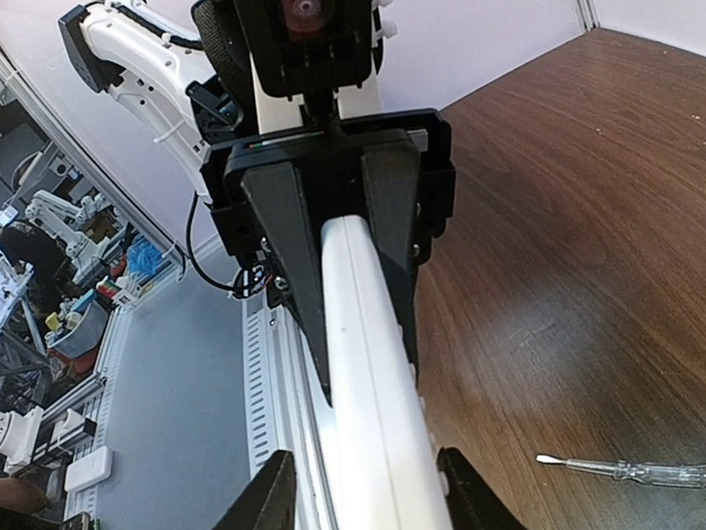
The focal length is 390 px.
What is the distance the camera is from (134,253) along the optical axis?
2.693ft

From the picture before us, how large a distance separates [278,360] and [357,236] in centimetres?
35.5

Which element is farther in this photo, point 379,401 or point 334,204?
point 334,204

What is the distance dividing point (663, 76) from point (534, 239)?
14.83 inches

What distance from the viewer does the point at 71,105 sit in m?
0.532

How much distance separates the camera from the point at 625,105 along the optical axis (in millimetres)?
407

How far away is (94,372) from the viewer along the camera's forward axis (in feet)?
2.100

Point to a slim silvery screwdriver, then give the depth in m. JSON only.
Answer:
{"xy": [628, 471], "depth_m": 0.189}

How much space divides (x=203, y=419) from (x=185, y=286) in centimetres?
32.6

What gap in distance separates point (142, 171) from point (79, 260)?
74.8 centimetres

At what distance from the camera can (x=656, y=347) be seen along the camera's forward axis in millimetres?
231

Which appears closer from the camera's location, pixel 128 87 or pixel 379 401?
pixel 379 401

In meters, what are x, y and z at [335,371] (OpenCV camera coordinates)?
(-0.003, 0.021, 0.077)

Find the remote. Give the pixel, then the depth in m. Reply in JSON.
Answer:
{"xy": [371, 368], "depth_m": 0.073}

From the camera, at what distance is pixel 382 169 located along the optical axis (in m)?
0.126

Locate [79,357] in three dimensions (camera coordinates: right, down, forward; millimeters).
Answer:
(-1316, 448, 1515)

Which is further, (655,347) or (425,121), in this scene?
(655,347)

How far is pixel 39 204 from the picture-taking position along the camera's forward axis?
100.2 centimetres

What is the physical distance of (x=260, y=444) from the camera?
0.368 m
